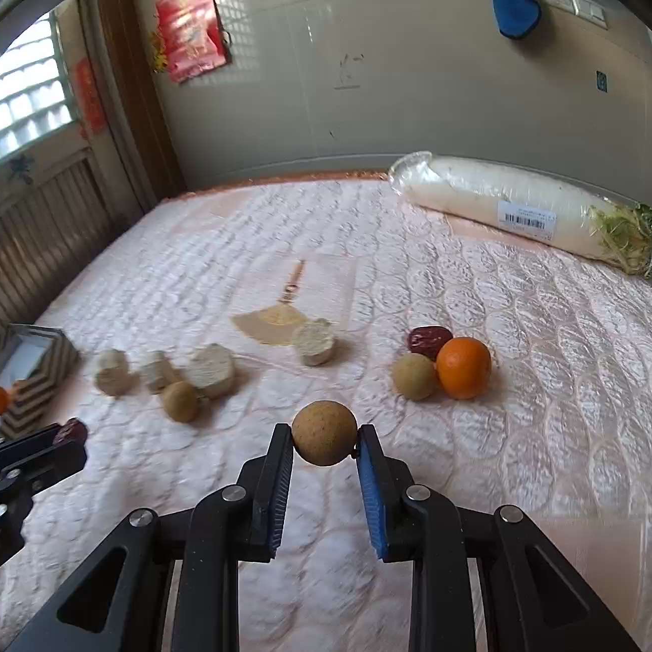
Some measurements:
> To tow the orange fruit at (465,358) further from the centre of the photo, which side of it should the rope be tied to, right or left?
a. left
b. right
b
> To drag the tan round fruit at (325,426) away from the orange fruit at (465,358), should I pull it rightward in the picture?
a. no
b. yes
a
